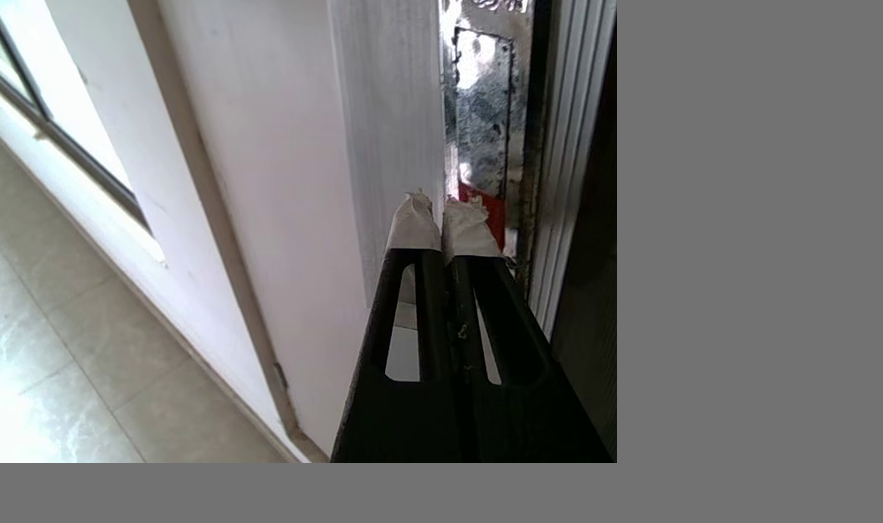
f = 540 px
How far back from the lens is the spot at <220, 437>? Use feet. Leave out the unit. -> 5.3
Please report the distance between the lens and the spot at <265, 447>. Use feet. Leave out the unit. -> 5.1
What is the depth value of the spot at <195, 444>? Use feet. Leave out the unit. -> 5.3
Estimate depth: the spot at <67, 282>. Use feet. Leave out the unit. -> 7.3
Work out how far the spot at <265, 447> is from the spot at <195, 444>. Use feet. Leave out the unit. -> 0.7
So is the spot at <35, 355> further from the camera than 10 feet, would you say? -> No.
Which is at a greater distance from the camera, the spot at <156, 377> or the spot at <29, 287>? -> spot at <29, 287>
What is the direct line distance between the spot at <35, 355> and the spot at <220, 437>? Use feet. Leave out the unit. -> 2.6
